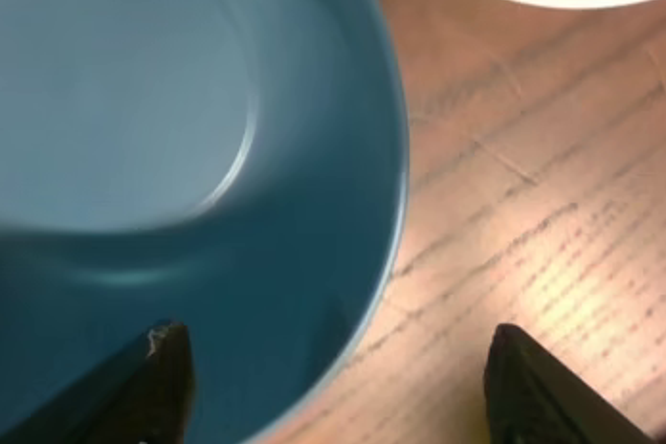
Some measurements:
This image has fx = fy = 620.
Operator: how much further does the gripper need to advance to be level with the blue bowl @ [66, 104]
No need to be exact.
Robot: 0.10 m
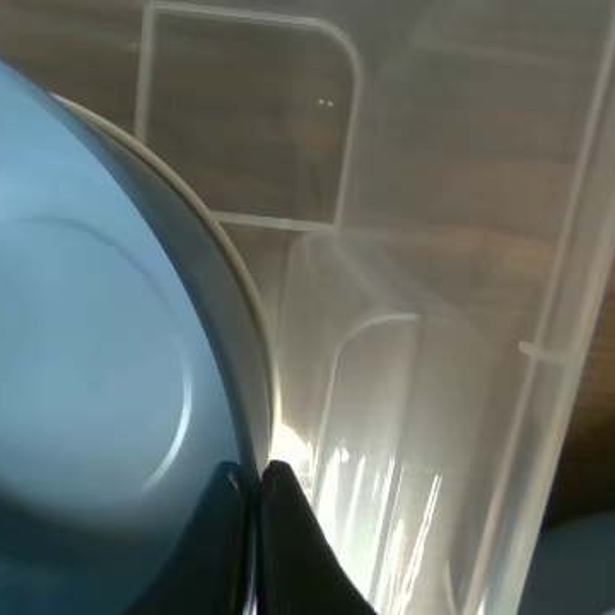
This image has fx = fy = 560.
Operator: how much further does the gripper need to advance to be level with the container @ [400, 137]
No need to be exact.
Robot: 0.13 m
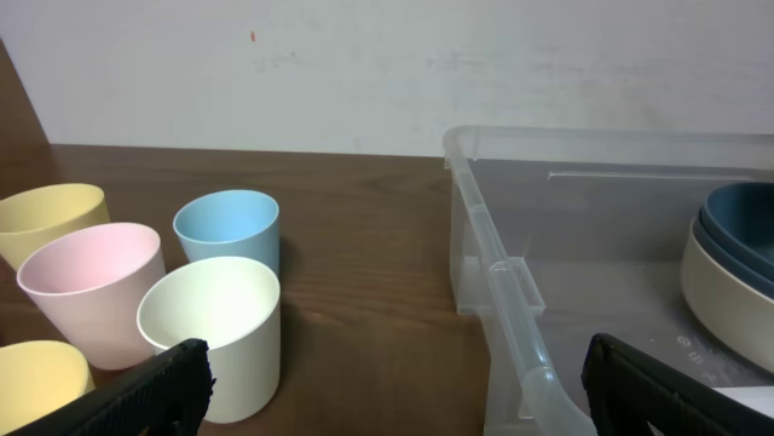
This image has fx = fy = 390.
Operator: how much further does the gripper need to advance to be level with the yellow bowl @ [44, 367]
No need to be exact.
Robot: 0.07 m
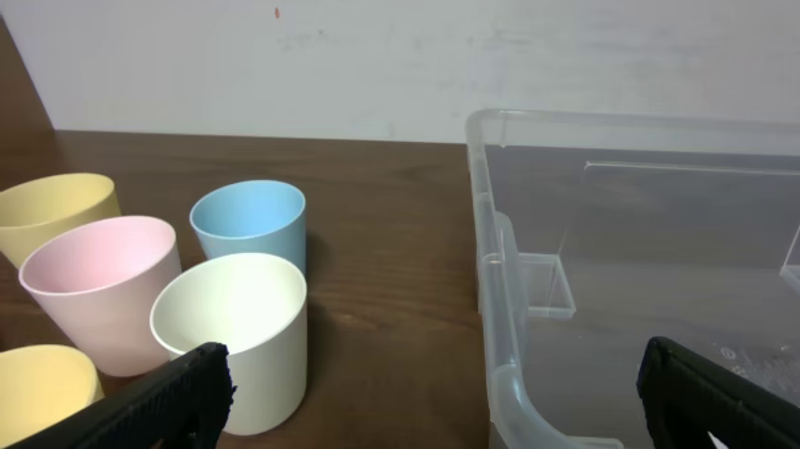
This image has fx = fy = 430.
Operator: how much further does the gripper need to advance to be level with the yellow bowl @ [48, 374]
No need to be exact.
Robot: 0.07 m
